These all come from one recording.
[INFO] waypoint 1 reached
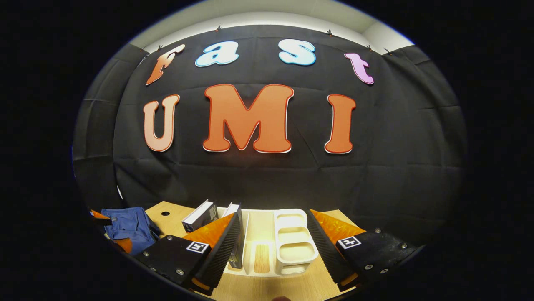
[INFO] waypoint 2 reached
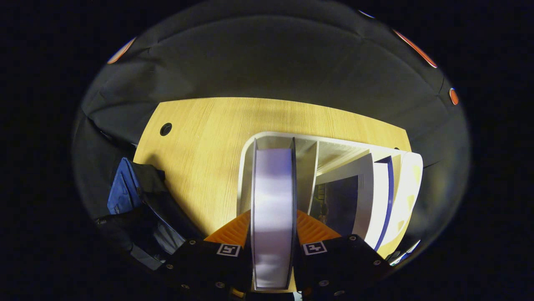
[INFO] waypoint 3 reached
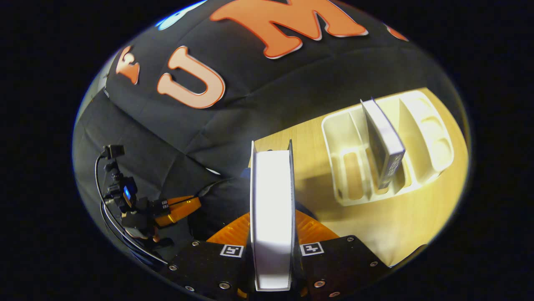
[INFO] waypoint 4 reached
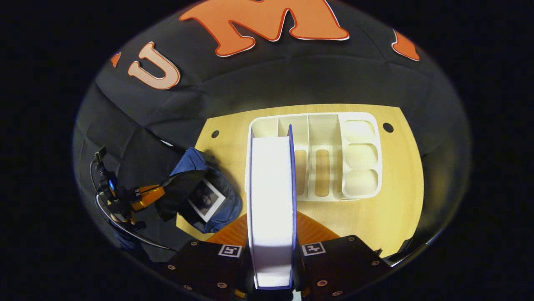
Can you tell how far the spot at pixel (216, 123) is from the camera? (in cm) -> 76.4
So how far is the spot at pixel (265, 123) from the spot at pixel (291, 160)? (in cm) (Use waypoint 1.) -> 20.9
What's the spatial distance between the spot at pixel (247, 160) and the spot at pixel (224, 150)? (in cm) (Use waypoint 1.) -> 11.1
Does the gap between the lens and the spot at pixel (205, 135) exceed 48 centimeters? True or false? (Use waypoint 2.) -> False.
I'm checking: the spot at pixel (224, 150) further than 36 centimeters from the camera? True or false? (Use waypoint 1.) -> True.
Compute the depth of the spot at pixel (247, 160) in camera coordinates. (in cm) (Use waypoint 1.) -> 56.0
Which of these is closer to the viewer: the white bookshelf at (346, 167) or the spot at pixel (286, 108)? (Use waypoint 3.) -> white bookshelf at (346, 167)
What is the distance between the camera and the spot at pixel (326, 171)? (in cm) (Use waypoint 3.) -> 45.3
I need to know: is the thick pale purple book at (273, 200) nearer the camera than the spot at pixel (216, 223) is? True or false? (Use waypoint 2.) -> True.
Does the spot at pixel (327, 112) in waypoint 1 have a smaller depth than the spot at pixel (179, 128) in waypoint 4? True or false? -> True.
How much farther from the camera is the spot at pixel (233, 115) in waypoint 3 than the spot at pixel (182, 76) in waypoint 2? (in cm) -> 35.9
